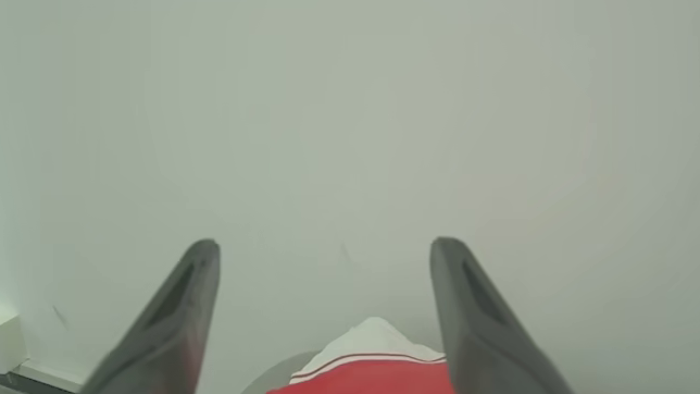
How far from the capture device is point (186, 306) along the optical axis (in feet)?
0.284

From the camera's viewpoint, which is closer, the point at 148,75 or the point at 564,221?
the point at 564,221

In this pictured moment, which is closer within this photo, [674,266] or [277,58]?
[674,266]

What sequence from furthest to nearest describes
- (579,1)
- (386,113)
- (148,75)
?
(148,75), (386,113), (579,1)

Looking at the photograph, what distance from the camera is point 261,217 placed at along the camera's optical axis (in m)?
0.627

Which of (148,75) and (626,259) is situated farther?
(148,75)

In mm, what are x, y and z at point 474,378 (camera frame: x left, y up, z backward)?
(-20, -30, -84)

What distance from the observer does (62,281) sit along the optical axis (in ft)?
2.513

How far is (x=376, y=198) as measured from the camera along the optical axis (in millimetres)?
576

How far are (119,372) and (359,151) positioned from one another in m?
0.506

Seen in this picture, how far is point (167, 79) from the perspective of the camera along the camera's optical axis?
0.627m

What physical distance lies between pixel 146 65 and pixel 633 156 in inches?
21.20

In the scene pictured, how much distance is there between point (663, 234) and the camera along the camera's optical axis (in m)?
0.495

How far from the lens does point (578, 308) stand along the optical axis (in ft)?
1.750

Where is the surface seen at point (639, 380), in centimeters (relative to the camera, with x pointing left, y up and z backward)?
(-29.4, -18.6, -52.9)

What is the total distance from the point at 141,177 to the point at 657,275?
59.8 centimetres

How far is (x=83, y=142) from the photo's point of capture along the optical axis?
0.691m

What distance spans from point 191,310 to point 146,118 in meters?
0.619

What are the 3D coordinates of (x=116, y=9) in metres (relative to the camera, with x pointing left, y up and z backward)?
(0.282, 0.227, -0.628)

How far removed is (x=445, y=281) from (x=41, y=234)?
81.9 centimetres

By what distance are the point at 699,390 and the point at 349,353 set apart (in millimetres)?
356

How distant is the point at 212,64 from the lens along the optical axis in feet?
1.982

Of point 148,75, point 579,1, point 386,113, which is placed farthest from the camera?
point 148,75
